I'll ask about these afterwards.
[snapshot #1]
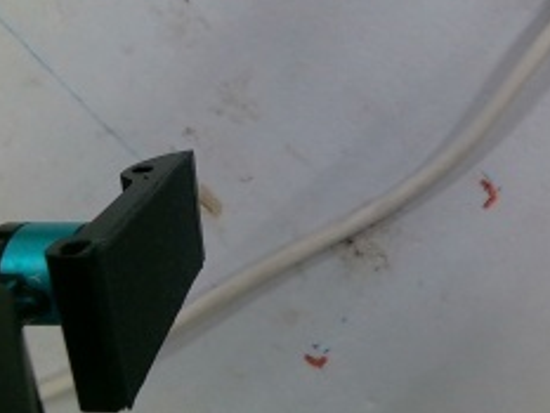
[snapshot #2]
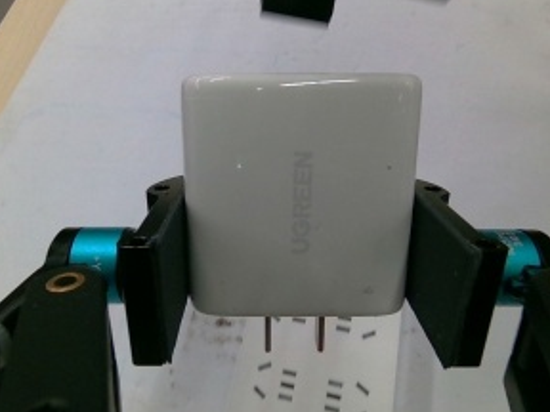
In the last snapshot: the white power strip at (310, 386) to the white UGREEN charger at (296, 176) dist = 17.5 centimeters
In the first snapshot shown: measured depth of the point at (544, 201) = 18.4 centimeters
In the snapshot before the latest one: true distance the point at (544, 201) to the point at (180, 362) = 15.9 centimeters
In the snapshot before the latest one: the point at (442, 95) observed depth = 18.6 centimeters
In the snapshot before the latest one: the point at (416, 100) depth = 18.9 centimeters
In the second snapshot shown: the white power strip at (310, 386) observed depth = 22.4 centimeters
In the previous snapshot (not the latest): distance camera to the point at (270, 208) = 20.5 centimeters
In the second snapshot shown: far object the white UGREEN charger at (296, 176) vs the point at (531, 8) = The point at (531, 8)
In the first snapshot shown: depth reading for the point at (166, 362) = 22.2 centimeters
